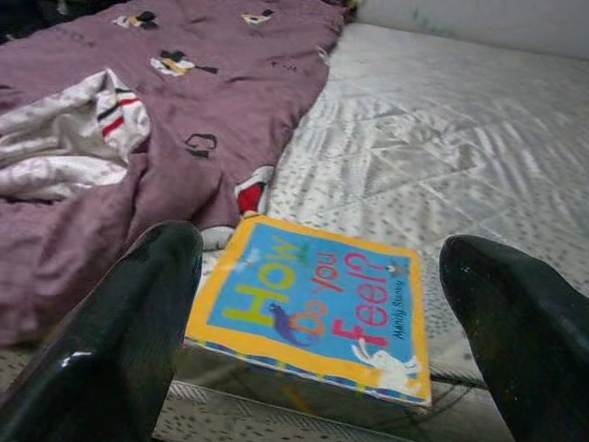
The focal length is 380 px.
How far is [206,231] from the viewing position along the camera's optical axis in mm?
379

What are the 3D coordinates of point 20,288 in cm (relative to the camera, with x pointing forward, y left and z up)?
(29.2, 20.8, -5.1)

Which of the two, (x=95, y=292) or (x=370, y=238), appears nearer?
(x=95, y=292)

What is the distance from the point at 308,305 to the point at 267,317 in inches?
1.44

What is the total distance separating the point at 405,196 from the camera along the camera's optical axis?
0.49 metres

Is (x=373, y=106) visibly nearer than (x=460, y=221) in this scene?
No

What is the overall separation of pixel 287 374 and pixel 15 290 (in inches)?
8.48

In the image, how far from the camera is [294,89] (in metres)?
0.69

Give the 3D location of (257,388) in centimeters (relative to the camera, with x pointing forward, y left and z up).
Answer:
(31.5, 3.1, -13.8)

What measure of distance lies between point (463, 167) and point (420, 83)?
37.6cm

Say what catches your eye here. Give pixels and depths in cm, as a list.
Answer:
- book (316,308): 31.9 cm

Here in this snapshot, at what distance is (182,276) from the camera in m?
0.09

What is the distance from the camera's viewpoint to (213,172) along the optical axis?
41.9 centimetres

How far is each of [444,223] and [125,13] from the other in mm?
973

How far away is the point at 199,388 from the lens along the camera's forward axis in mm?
328

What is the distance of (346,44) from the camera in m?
1.07

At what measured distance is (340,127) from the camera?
63.6 cm

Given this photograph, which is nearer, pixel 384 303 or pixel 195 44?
pixel 384 303
